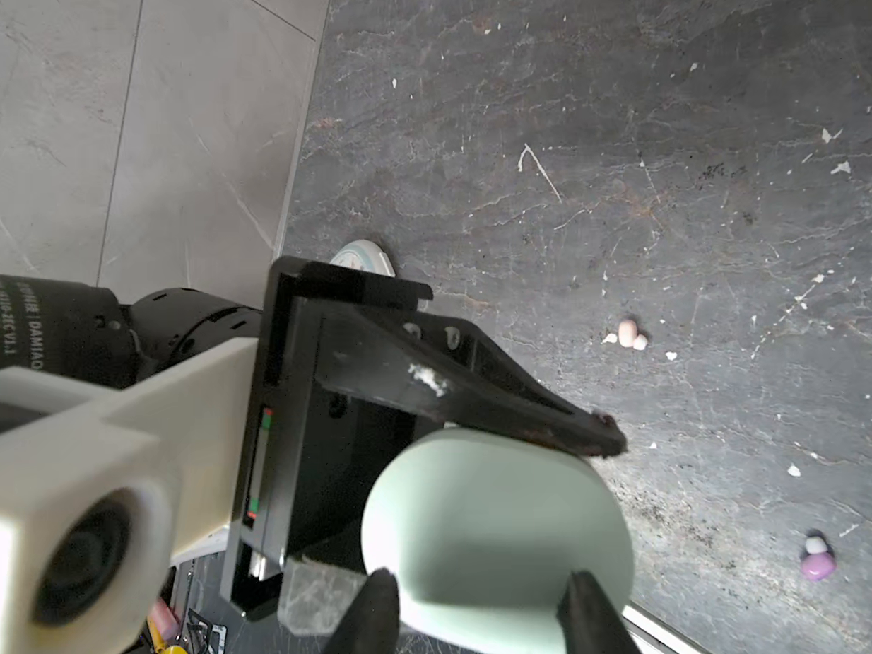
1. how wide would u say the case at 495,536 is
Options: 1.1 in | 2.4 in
2.4 in
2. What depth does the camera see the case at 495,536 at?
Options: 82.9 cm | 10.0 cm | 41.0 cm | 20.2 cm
10.0 cm
